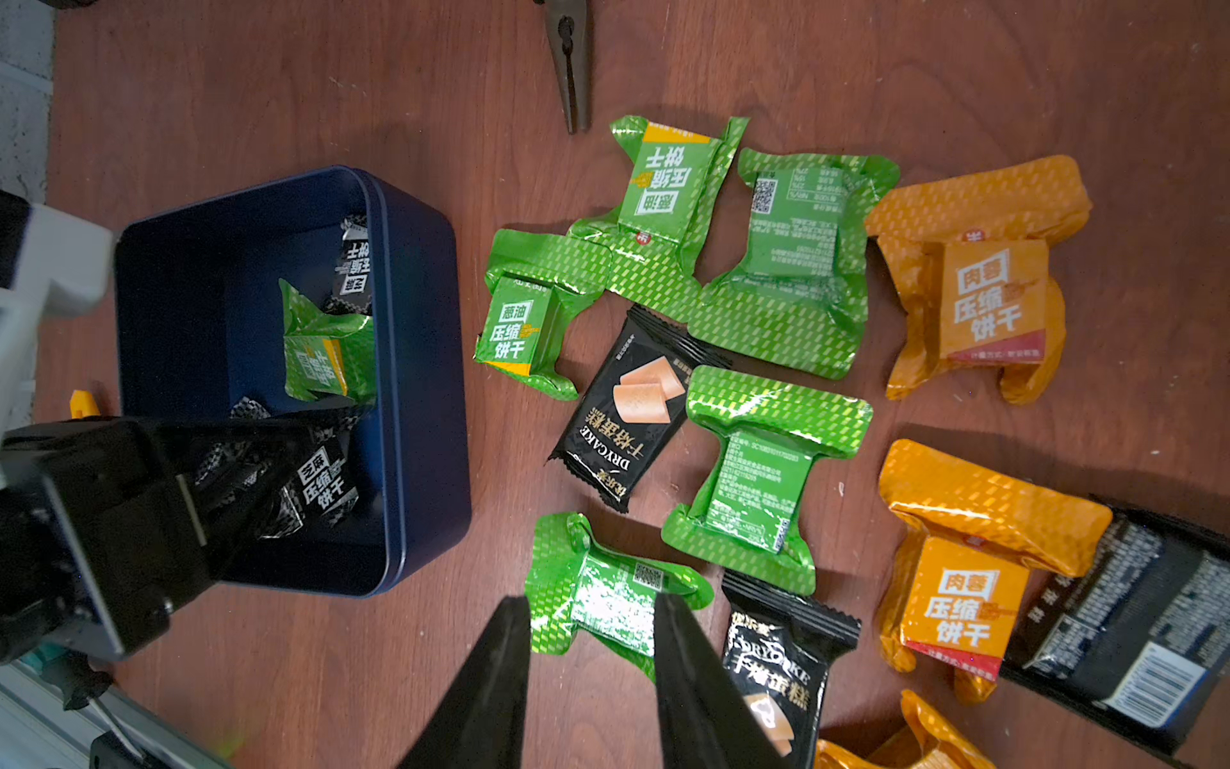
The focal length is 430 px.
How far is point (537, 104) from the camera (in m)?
0.224
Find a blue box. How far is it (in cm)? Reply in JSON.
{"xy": [202, 260], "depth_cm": 28.4}
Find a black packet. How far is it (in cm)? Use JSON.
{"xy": [608, 450], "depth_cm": 19.8}
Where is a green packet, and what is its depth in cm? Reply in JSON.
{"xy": [779, 425], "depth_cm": 18.1}
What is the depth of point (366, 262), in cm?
23.4
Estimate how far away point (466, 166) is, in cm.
23.8
